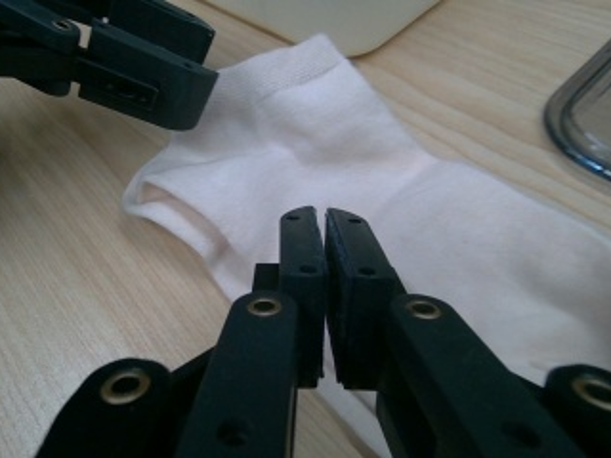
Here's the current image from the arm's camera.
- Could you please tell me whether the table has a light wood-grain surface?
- Yes, it does.
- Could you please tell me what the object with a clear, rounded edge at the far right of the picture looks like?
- It looks like part of a clear, see-through container or dish with a rounded corner.
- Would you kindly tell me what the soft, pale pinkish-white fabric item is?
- A sock.
- At what distance from the camera does the sock located at column 415, row 220 appear? Tell me briefly.
- Approximately 13.2 cm.
- Tell me the distance between the camera and pixel column 125, row 266. Tell me briefly.
- About 14.6 cm from the camera.
- Give me the depth of pixel column 56, row 306. Answer in a sentence.
- It's 14.0 cm away.
- Which is nearer to the camera, would you say: pixel column 197, row 319 or pixel column 342, row 233? Tell me briefly.
- Closer: pixel column 342, row 233
